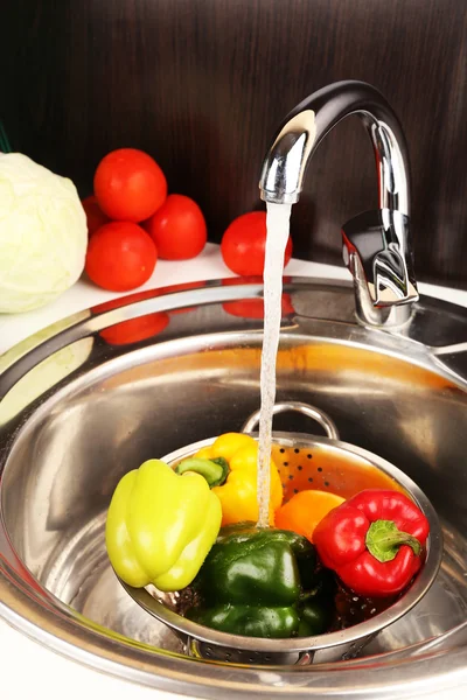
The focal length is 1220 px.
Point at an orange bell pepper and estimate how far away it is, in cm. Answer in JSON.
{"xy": [306, 511], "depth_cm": 98.0}
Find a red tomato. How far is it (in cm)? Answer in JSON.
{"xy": [130, 184], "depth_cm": 112.5}
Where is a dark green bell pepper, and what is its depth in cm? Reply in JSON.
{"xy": [255, 582], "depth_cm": 87.6}
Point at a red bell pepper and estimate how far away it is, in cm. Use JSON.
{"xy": [374, 541], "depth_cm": 89.1}
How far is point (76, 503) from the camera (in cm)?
103.9
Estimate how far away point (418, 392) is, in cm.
104.6
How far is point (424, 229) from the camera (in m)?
1.098
